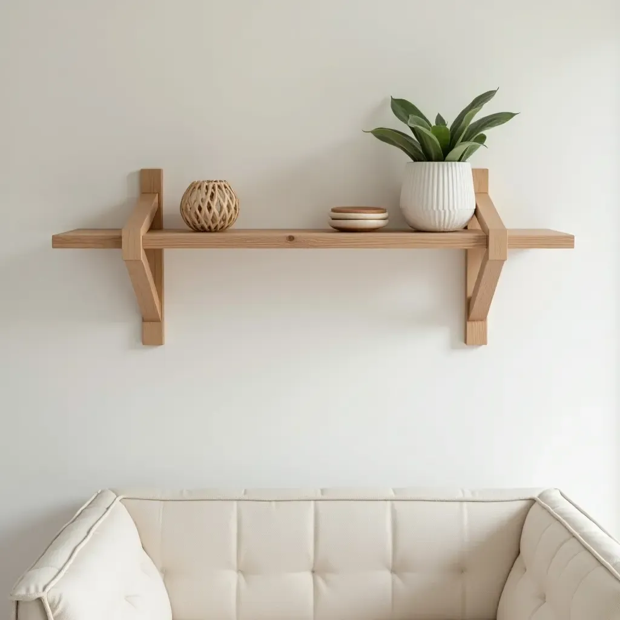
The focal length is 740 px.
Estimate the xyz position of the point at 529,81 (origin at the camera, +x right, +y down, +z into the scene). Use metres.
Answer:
(0.56, -0.58, 1.89)

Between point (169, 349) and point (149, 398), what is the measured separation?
0.45ft

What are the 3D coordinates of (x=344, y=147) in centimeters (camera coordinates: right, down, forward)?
(9, -42, 190)

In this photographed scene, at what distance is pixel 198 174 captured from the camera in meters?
1.91

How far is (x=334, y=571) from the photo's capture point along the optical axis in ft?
5.84

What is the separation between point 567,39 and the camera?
188cm

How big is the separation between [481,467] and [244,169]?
1.00 m

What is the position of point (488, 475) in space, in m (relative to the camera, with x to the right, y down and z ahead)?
(0.47, 0.44, 1.97)

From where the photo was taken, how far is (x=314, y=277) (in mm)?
1930

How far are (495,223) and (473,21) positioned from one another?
55cm

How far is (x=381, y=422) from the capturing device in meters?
1.96

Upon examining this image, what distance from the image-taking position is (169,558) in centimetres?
177

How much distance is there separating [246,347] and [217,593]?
604 millimetres

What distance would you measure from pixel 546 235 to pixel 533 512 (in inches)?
25.7

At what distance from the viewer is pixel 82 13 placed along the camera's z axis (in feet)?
6.14

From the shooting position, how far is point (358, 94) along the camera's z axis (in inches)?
74.4

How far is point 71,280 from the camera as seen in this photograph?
1.93 meters

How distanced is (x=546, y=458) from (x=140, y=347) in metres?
1.11
